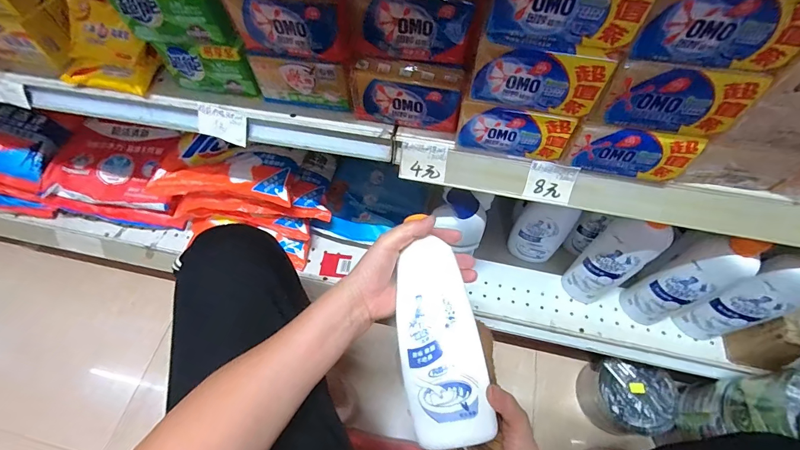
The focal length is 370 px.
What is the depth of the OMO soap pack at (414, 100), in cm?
40.2
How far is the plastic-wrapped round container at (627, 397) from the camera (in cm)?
69.6
